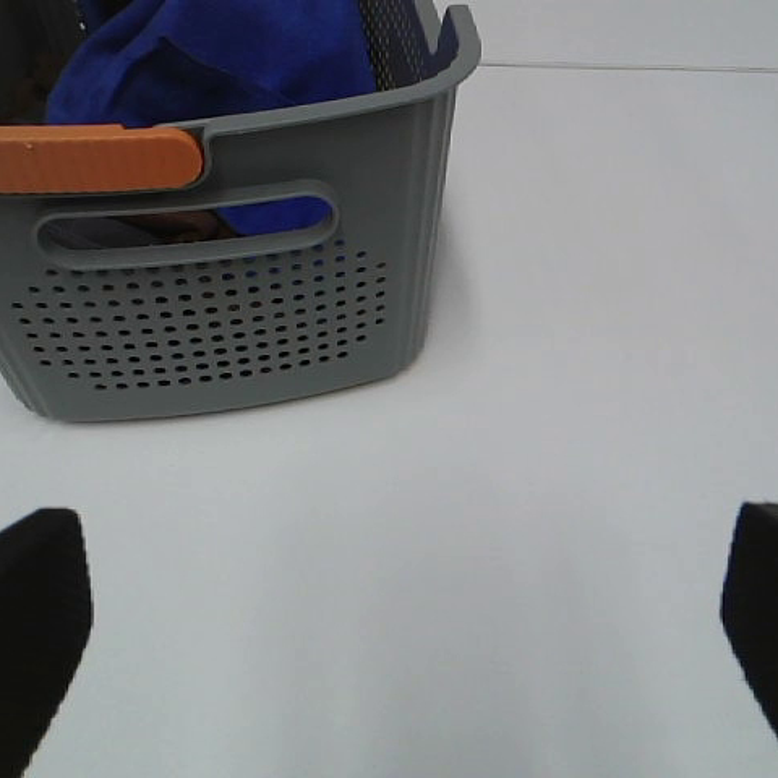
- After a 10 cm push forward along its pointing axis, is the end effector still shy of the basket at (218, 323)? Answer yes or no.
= Yes.
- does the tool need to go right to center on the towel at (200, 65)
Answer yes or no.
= No.
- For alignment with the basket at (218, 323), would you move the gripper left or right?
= left
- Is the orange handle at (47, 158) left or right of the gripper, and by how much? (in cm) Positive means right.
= -12.8
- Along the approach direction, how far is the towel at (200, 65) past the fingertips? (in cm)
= 38.4
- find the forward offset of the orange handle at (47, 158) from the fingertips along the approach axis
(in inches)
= 7.8
